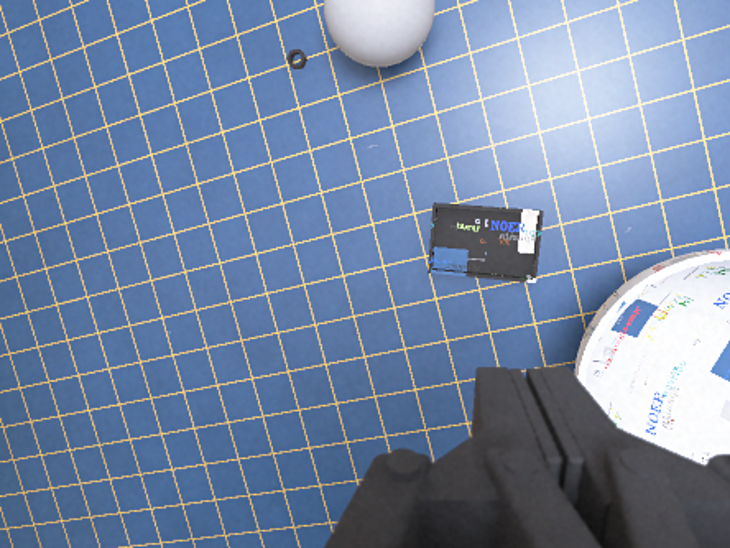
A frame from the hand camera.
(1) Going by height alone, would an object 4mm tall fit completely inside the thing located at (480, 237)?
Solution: Yes.
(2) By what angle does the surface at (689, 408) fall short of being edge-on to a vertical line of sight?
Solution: About 55°.
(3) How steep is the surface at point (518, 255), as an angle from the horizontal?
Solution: About 0°.
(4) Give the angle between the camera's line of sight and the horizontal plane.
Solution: About 73°.
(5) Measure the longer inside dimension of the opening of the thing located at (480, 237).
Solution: About 72mm.
